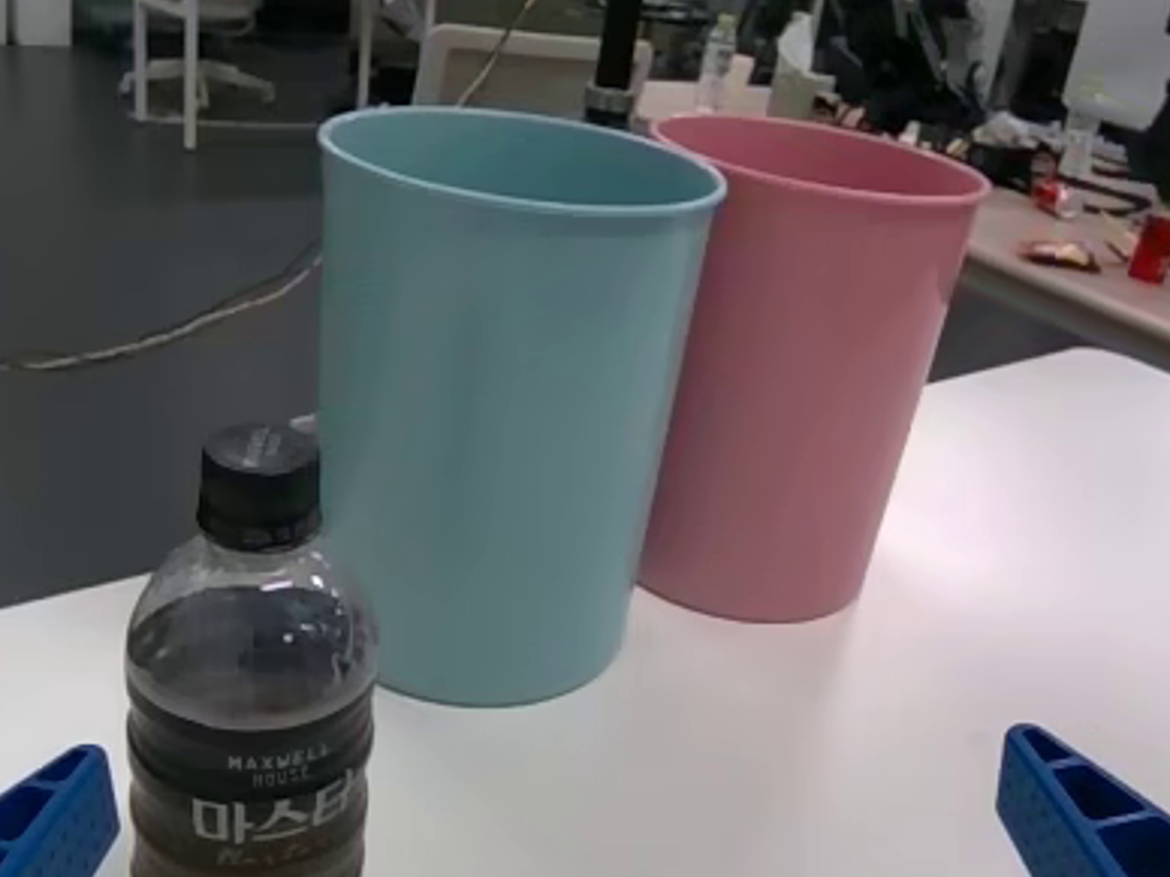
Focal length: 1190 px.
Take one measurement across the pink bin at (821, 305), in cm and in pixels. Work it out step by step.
True size ≈ 26.3 cm
Opposite edges: (803, 618), (823, 128)
Size in pixels = √((823 - 803)² + (618 - 128)²) = 490 px
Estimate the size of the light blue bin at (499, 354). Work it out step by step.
True size ≈ 26.5 cm
Opposite edges: (521, 116), (521, 700)
Size in pixels = 700 - 116 = 584 px
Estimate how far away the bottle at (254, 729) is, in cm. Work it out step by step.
True size ≈ 6.4 cm
Opposite edges: (128, 729), (372, 729)
Size in pixels = 372 - 128 = 244 px
Distance from the camera = focal length × true size / size in pixels = 1190 × 6.4 / 244 = 31.2 cm
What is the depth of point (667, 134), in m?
0.595
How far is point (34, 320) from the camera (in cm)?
285.1
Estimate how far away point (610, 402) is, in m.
0.454
